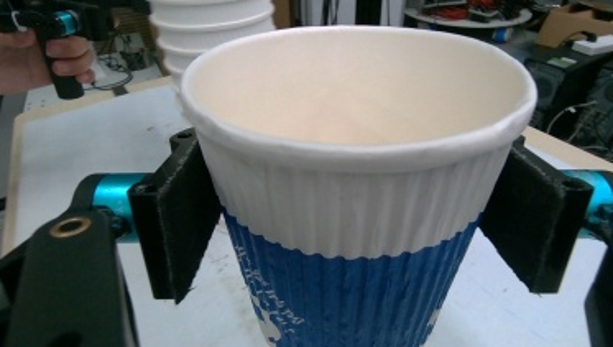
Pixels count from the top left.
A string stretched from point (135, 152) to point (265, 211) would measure 0.407 metres.
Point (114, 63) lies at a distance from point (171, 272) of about 2.553 metres.
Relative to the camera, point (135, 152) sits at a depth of 0.425 metres.
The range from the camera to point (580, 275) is 0.268 metres.
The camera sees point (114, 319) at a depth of 0.050 metres.
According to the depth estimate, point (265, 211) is 0.068 metres from the camera.
